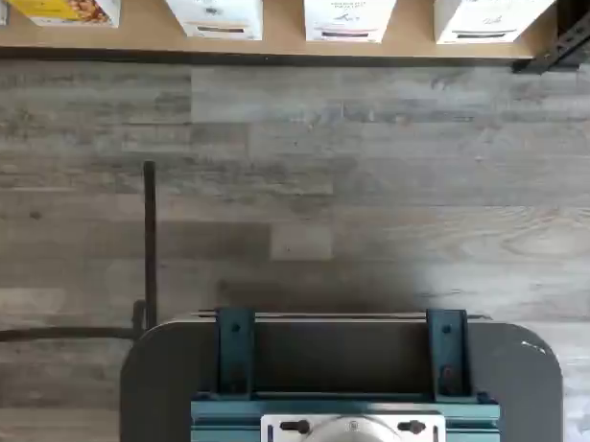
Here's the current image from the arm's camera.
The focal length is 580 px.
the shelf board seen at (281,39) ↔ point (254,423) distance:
602 millimetres
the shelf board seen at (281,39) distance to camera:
931 millimetres
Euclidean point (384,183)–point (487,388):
432 millimetres
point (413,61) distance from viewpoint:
954 millimetres
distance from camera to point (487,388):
638 millimetres
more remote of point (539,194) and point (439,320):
Point (539,194)
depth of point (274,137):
997 millimetres
